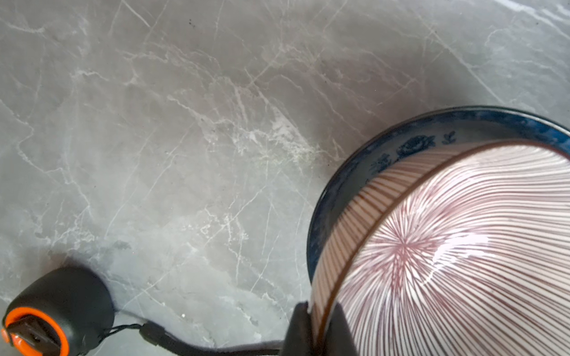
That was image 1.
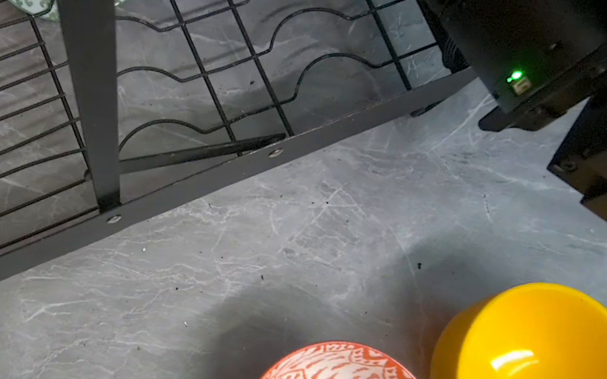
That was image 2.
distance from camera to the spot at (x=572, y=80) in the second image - 208 millimeters
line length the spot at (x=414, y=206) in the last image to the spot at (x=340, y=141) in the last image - 69 millimeters
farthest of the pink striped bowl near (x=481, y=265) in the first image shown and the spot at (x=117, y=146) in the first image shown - the spot at (x=117, y=146) in the first image shown
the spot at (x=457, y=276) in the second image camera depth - 344 millimeters
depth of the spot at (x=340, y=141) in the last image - 327 millimeters
